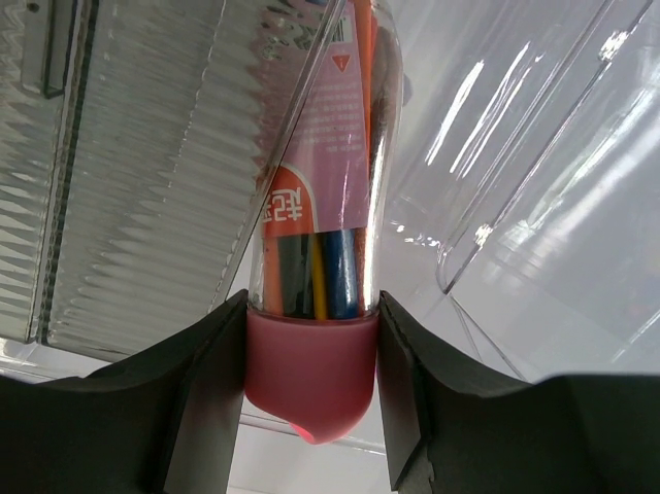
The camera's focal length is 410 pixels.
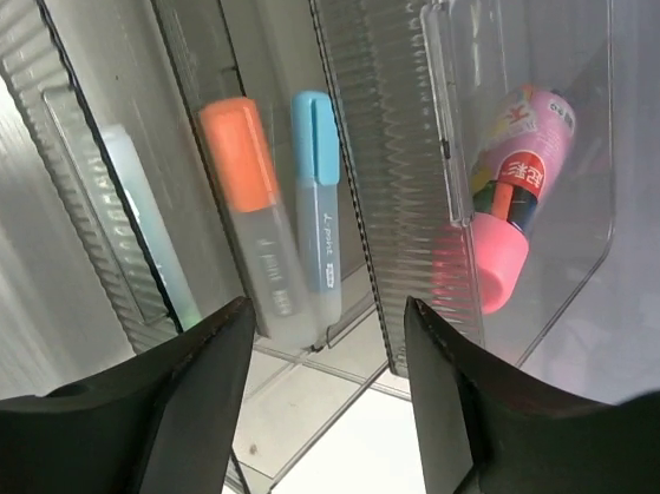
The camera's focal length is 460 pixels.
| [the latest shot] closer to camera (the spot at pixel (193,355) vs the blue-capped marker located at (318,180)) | spot at pixel (193,355) |
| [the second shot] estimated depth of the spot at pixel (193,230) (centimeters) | 26 |
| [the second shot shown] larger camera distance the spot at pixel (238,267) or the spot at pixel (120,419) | spot at pixel (238,267) |
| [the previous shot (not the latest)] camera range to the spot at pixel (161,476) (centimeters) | 7 |
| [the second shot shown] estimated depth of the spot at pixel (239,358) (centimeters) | 13 |
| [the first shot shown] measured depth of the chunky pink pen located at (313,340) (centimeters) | 11 |
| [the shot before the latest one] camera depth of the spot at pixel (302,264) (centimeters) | 11 |
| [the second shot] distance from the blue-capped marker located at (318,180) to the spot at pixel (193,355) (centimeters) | 14 |
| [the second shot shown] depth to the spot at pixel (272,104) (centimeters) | 29 |
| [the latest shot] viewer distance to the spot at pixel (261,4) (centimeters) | 28 |
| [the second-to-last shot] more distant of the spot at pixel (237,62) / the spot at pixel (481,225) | spot at pixel (481,225) |
